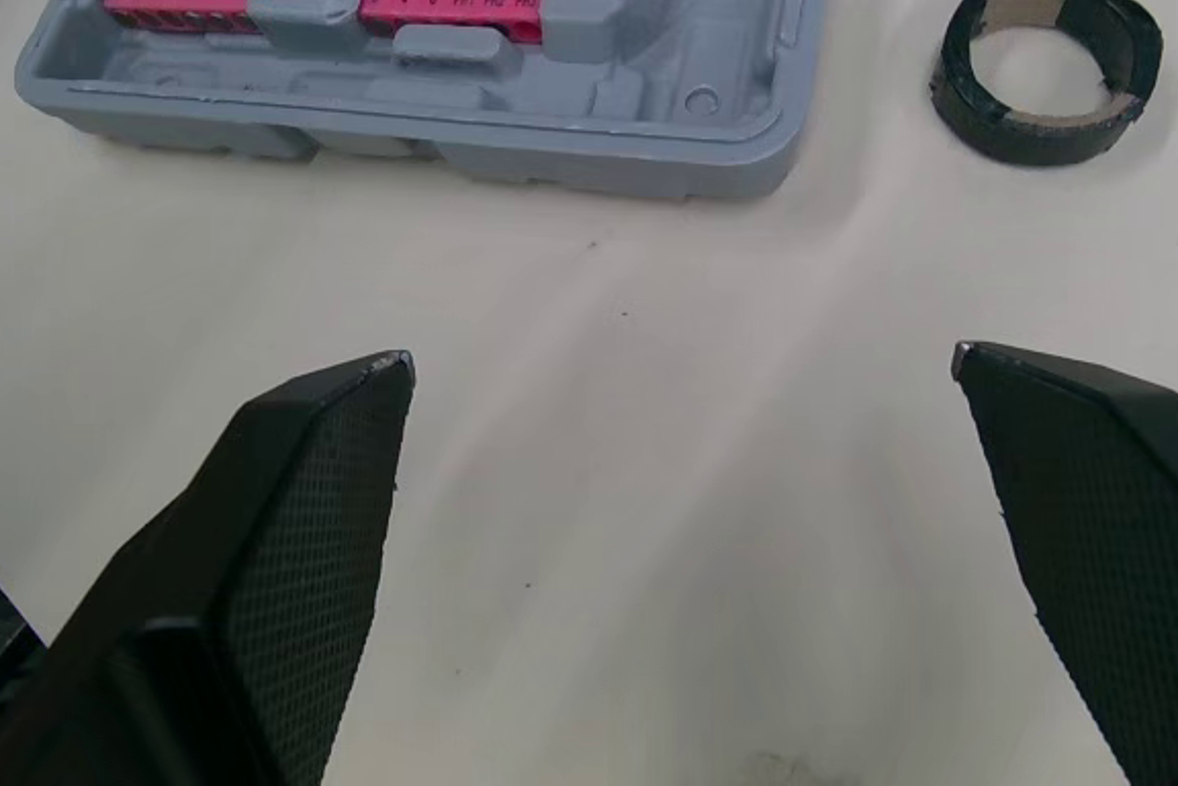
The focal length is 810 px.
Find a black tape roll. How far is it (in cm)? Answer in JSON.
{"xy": [1109, 23], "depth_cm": 17.7}
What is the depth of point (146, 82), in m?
0.222
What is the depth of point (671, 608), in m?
0.151
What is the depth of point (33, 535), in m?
0.169
